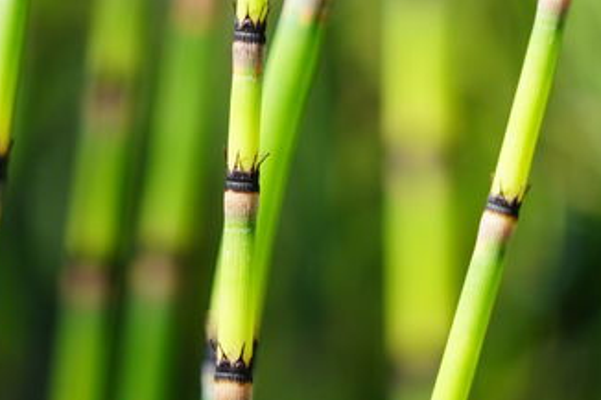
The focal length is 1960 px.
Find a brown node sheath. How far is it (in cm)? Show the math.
Location: (249, 45)
Opposite edges: (247, 69), (249, 17)
Apparent size = sqrt((249 - 247)^2 + (69 - 17)^2) = 52 px
Physical size: about 1.2 cm
Depth = focal length * physical size / apparent size = 1960 * 1.2 / 52 = 45.2 cm
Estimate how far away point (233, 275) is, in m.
0.466
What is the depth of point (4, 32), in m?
0.504
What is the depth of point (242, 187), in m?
0.465
